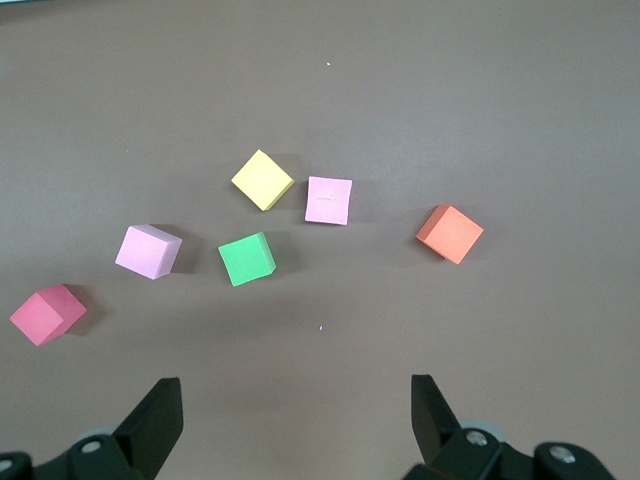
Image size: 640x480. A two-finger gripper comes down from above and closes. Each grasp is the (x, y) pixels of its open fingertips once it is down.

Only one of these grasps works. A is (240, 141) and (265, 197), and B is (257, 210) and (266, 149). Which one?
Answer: B

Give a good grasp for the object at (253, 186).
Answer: [[259, 211], [267, 150]]

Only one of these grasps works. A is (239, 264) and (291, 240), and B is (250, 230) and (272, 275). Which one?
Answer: B

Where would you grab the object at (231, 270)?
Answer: [[244, 228], [256, 285]]

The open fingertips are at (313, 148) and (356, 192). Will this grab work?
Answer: No

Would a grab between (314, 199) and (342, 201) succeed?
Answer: No

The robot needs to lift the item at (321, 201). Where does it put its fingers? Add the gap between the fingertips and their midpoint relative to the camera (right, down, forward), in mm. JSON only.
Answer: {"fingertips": [[302, 197], [354, 203]], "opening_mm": 78, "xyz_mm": [9, -60, 572]}

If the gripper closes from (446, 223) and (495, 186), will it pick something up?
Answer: No

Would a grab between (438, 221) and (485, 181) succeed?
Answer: No

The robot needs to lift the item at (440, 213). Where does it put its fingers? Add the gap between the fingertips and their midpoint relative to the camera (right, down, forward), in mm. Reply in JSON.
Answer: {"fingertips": [[424, 254], [468, 212]], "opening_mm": 89, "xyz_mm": [183, -12, 574]}

